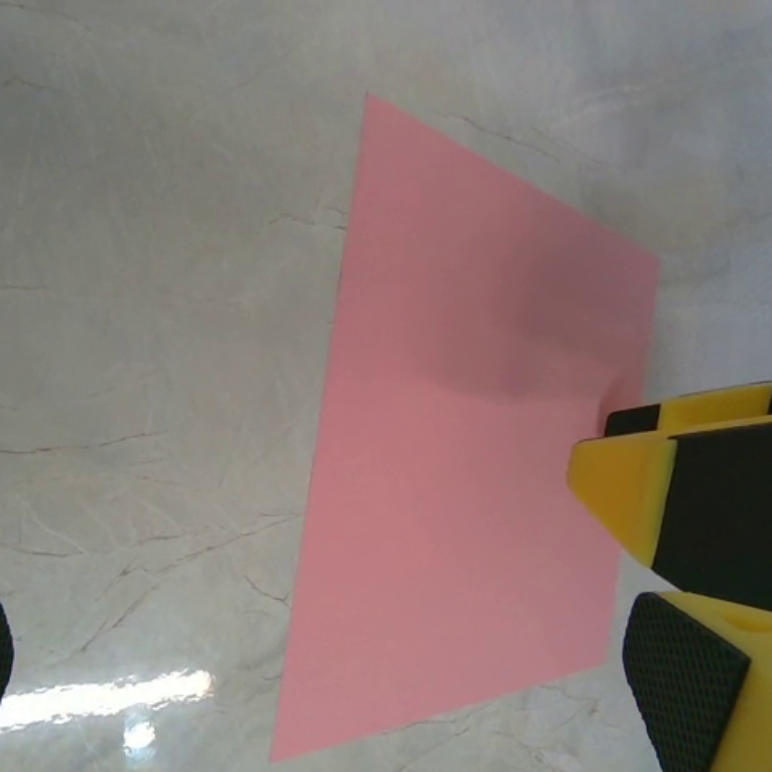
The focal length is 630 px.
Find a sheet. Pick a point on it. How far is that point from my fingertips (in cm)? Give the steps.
Where the fingertips would meet: pixel (314, 627), depth ≈ 9.3 cm
Sheet: pixel (481, 435), depth ≈ 22.9 cm
Ahead = object depth − fingertip depth = 22.9 − 9.3 = 13.6 cm
Right of the fingertips ≈ 6.2 cm
Down from the fingertips ≈ -1.8 cm
Straight-line distance = √(ahead² + right² + down²) = √(13.6² + 6.2² + (-1.8)²) = 15.1 cm
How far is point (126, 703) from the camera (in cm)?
15.2
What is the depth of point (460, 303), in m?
0.216
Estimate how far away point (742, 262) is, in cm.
36.9
